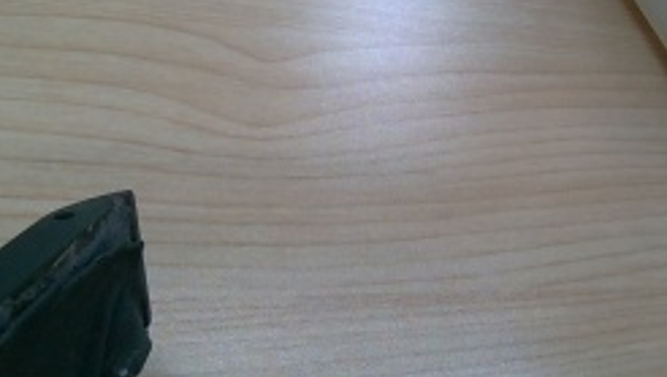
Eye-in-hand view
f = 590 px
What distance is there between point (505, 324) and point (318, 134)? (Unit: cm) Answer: About 7.2cm.
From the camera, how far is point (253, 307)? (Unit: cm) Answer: Maybe 13.2cm.
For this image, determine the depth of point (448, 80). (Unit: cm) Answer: 19.4cm or so.
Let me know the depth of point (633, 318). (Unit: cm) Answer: Depth: 14.6cm.
